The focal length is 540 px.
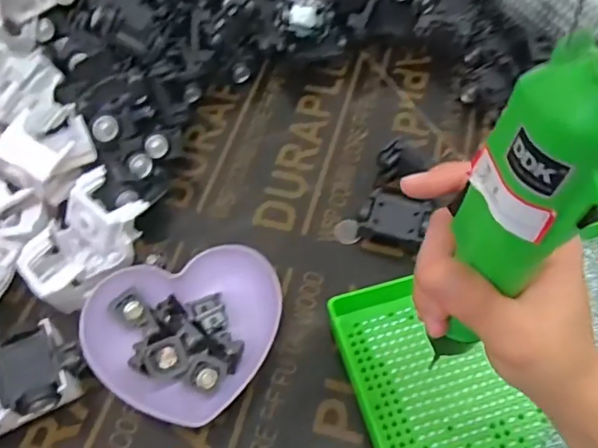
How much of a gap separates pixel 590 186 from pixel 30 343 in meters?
0.36

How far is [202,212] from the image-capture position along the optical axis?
48.2 cm

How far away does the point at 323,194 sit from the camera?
48.8cm

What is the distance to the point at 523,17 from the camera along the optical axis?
56.2 centimetres

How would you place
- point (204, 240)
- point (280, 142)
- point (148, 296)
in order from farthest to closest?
point (280, 142), point (204, 240), point (148, 296)

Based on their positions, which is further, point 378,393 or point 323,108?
point 323,108

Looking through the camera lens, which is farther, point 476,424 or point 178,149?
point 178,149

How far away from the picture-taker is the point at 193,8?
0.56m

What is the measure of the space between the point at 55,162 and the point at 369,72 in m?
0.33

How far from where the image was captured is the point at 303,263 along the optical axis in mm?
448

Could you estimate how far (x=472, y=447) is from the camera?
13.78 inches

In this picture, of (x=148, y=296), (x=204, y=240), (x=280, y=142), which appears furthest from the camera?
(x=280, y=142)

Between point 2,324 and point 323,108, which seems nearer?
point 2,324

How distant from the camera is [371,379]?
0.38 m

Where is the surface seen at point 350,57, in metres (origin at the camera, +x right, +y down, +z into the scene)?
(0.055, -0.178, 0.585)

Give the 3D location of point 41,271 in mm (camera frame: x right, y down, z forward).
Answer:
(-204, 38, 423)

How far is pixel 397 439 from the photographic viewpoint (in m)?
0.35

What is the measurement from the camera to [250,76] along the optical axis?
0.57 metres

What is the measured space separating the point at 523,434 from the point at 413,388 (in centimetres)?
7.7

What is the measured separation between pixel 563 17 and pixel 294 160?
285mm

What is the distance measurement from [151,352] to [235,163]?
20.4cm

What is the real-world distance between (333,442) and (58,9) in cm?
47.5

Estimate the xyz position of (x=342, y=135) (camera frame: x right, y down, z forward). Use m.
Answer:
(0.042, -0.086, 0.528)
